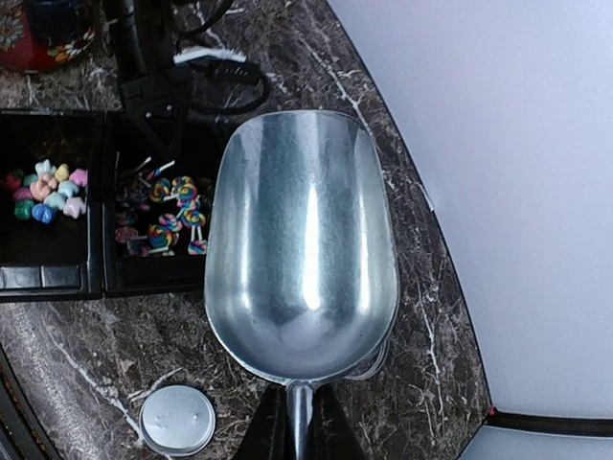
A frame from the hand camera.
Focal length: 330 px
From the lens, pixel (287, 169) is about 4.7 in away.
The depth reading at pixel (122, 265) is 8.4 in.
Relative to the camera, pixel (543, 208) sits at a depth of 17.9 in.
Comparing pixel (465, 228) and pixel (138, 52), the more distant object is pixel (465, 228).
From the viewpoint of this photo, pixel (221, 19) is 18.1 in away.
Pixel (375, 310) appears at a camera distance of 3.7 in.
